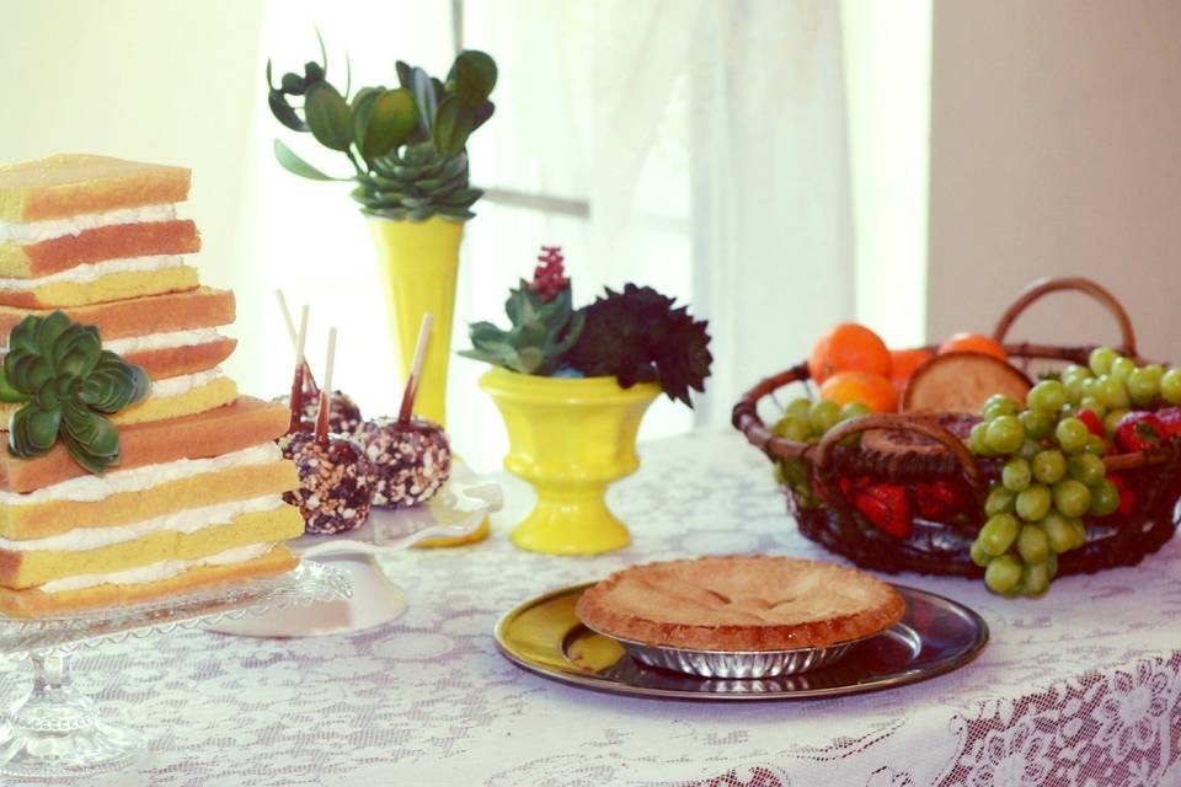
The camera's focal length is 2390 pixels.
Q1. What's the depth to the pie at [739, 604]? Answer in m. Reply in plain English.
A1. From the lens, the pie at [739, 604] is about 1.664 meters away.

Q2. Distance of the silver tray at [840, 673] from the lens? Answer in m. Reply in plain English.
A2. The depth of the silver tray at [840, 673] is 1.602 meters.

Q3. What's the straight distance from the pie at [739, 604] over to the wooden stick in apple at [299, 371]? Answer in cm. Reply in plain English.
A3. The wooden stick in apple at [299, 371] lies at a distance from the pie at [739, 604] of about 38.3 centimeters.

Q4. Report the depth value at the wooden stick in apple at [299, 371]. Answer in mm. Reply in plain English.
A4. Looking through the camera, the wooden stick in apple at [299, 371] is about 1792 millimeters away.

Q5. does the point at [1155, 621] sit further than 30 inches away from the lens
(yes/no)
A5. yes

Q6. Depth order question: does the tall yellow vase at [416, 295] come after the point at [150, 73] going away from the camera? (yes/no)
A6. no

